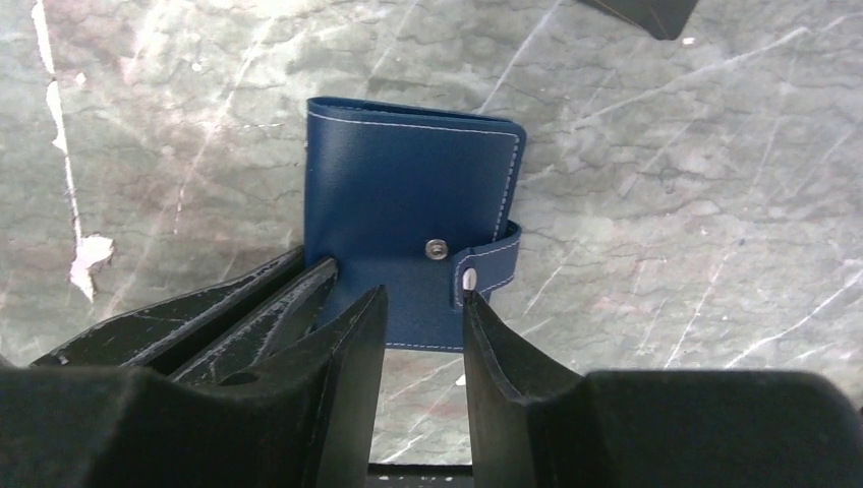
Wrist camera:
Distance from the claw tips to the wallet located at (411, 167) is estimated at 45 mm.
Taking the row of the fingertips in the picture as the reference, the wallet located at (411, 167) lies above it.
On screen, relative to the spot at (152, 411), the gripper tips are higher.
